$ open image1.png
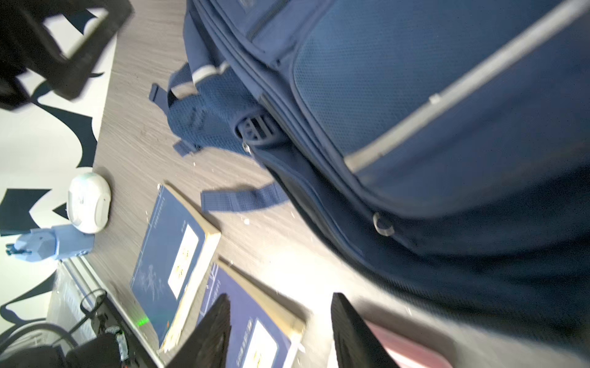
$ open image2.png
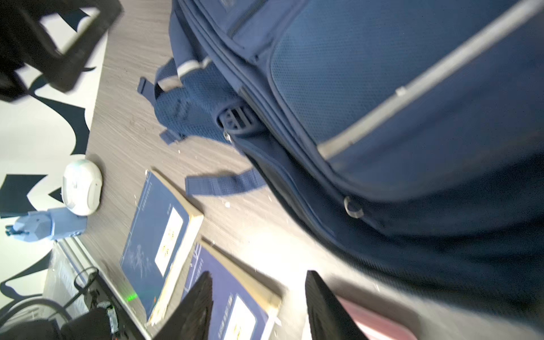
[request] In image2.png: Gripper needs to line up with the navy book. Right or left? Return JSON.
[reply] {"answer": "left"}
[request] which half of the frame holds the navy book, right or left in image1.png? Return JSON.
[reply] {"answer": "left"}
